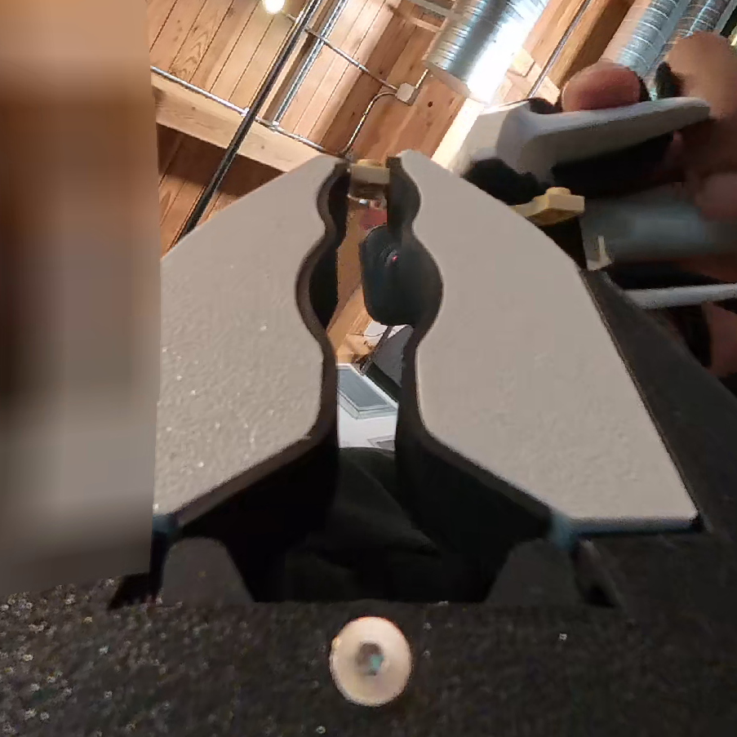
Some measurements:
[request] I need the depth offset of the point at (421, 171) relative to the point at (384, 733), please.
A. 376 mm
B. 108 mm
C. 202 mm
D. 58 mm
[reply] D
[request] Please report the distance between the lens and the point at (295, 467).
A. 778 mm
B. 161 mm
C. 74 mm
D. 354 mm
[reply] C
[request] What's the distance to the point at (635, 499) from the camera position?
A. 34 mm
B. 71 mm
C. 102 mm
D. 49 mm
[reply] B
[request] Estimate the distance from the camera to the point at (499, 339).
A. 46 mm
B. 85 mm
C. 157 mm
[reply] B
